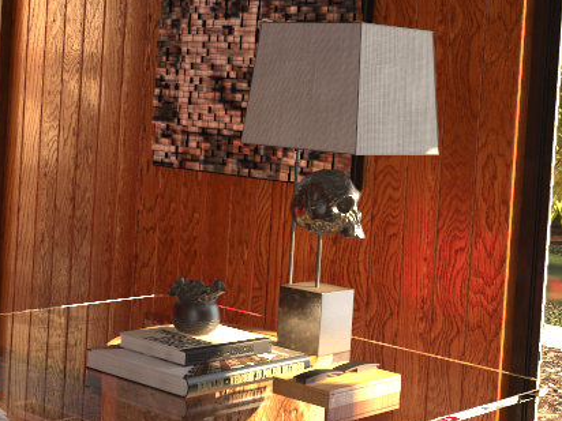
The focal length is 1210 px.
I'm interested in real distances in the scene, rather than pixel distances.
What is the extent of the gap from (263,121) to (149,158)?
1901 millimetres

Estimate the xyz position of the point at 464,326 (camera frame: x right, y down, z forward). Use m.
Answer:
(0.54, 0.34, 3.70)

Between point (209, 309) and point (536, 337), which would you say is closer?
point (209, 309)

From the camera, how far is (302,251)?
4075mm

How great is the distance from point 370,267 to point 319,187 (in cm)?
124

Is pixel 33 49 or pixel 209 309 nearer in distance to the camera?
pixel 209 309

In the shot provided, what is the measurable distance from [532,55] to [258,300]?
127 centimetres

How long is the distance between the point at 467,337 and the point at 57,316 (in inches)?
52.7

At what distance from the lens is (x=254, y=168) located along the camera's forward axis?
13.5 feet

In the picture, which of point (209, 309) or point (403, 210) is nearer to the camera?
point (209, 309)

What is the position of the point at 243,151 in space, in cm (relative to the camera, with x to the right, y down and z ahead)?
(-13, -20, 413)

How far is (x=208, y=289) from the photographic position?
2510 mm

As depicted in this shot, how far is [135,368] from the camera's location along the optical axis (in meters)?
2.36

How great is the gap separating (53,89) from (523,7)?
6.86 feet

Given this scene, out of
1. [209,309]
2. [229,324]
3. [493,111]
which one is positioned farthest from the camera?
[493,111]

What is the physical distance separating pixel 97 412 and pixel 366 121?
2.76ft

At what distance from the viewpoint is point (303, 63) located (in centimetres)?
261

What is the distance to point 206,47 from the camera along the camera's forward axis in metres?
4.24

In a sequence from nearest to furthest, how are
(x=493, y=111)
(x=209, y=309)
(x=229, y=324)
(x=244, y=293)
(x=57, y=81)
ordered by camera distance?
(x=209, y=309) → (x=229, y=324) → (x=493, y=111) → (x=244, y=293) → (x=57, y=81)

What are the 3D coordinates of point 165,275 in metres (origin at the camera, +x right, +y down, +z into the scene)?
(-0.43, 0.24, 4.49)

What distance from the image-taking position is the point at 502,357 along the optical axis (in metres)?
3.64

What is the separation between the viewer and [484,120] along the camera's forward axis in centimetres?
363

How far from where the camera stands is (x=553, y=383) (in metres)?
3.62
